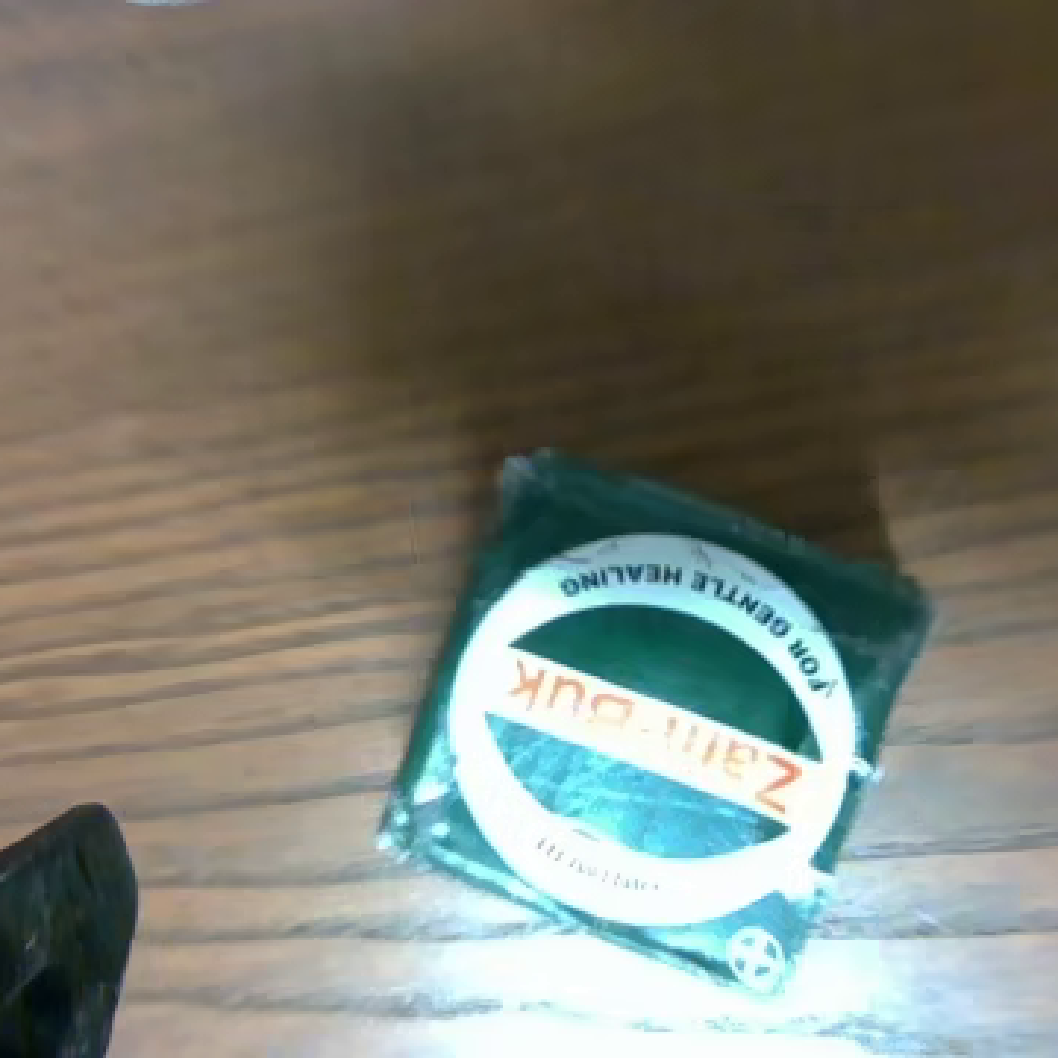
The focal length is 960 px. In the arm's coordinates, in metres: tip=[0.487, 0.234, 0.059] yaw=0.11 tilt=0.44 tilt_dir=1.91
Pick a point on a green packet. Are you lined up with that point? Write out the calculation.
Green packet: at (639, 768)
Going straight down, the gripper lands at: (616, 777)
Error right in the image ≈ 0.003 m
Error up in the image ≈ 0.002 m
Image right, in the arm's axes = (cos(yaw), sin(yaw)) = (cos(0.11), sin(0.11)) = (0.994, 0.110)
Image up, in the arm's axes = (-sin(yaw), cos(yaw)) = (-0.110, 0.994)
Move = error right × image right + error up × image up = 0.003 × (0.994, 0.110) + 0.002 × (-0.110, 0.994) = (0.003, 0.002) m
Goal = tip + move = (0.487, 0.234) + (0.003, 0.002) = (0.490, 0.236) m
Length of the move = √(0.003² + 0.002²) = 0.004 m
Lined up (within 0.02 m)? 0.004 < 0.02, so yes
